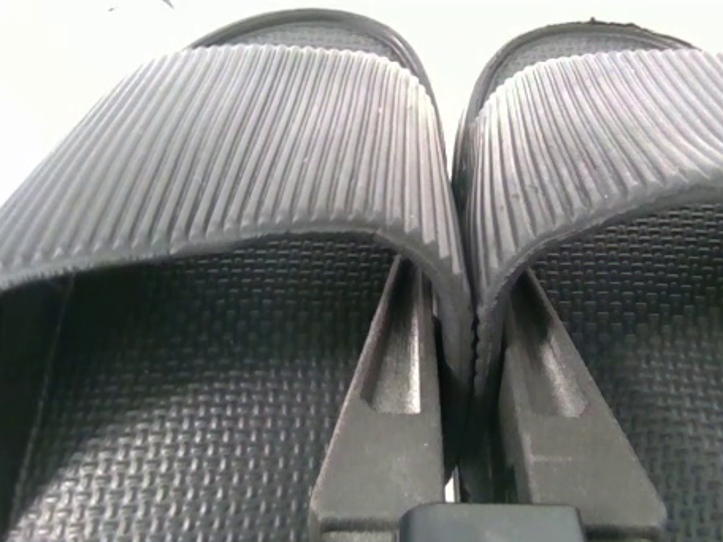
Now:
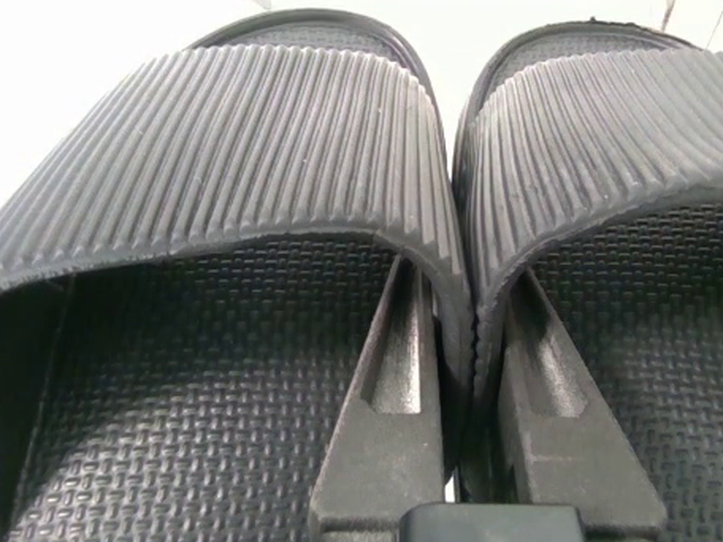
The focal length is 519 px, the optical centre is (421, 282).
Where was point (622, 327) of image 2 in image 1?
moved
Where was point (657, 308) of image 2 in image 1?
moved
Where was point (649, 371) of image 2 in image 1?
moved
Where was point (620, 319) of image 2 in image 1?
moved
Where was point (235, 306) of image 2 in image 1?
moved
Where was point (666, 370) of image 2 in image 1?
moved
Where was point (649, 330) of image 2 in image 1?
moved
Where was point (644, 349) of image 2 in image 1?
moved
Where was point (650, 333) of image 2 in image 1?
moved
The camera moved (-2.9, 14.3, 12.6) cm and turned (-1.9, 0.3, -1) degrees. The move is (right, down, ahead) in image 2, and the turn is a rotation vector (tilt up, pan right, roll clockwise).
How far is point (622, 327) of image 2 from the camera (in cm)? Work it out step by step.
Match in image 1: it moved, so can't triangulate
Depth by eye ~ 11.6 cm
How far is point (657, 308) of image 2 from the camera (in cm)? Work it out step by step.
Match in image 1: it moved, so can't triangulate
Depth by eye ~ 11.8 cm
